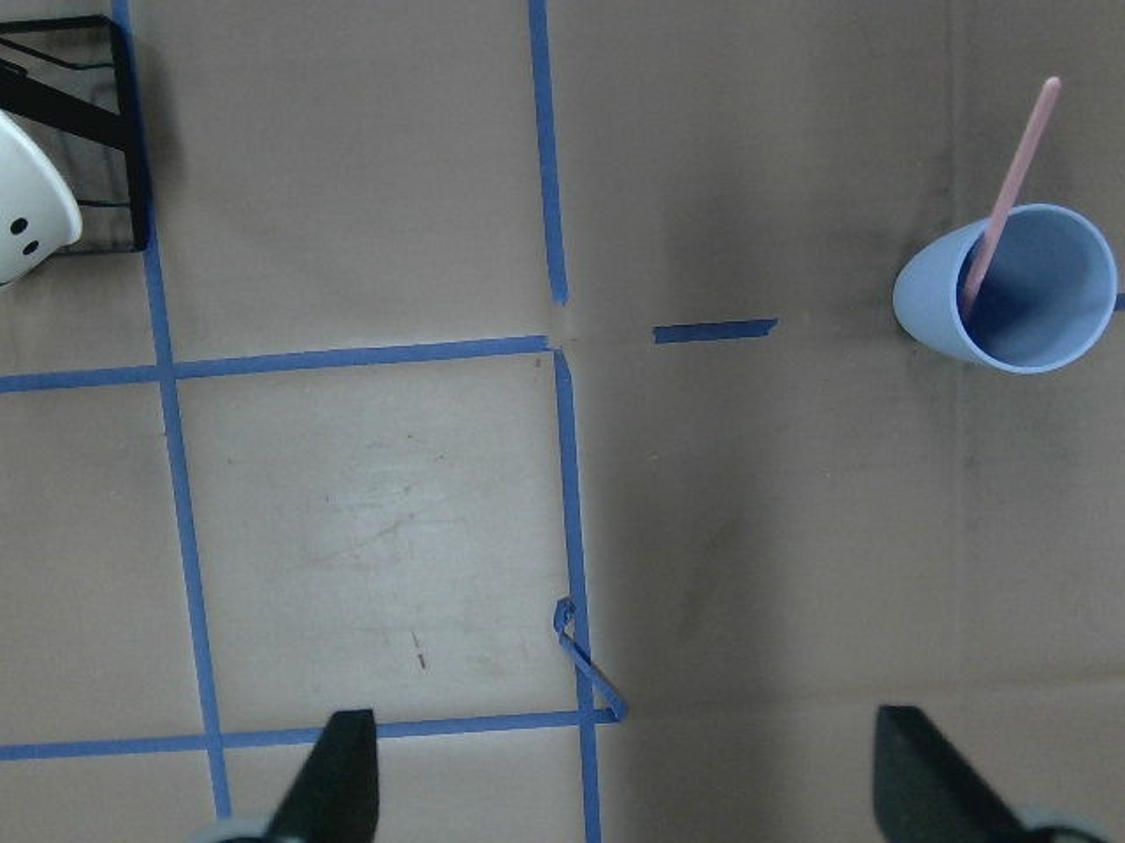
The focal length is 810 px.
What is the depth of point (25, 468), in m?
0.500
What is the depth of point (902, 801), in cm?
13.3
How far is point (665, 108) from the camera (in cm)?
47.1
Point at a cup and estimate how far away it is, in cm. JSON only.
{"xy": [1048, 290], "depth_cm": 42.1}
